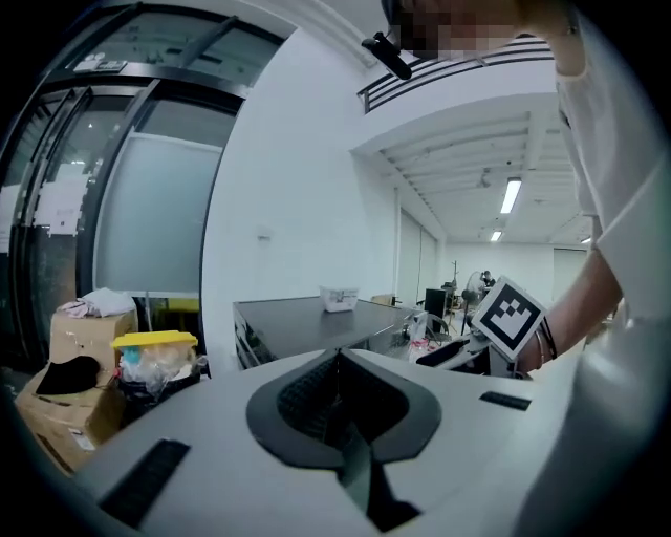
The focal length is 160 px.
Q1. Distance of pixel (x=222, y=193) relative to pixel (x=385, y=137)?
A: 0.88 m B: 2.66 m C: 1.53 m
A1. C

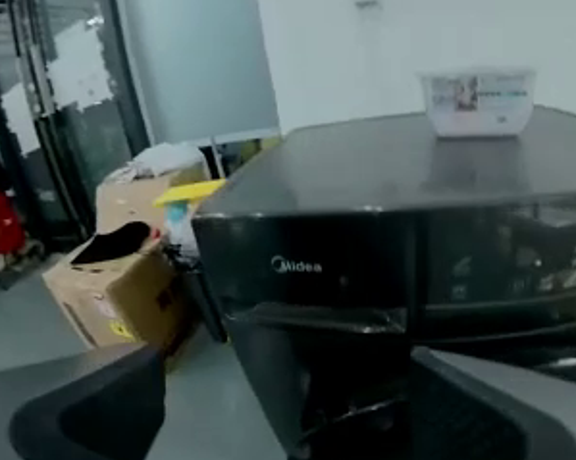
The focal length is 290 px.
Q2. Distance of pixel (x=128, y=285) relative to pixel (x=170, y=89)?
A: 8.34 m B: 1.02 m C: 2.06 m D: 4.14 m
A2. B

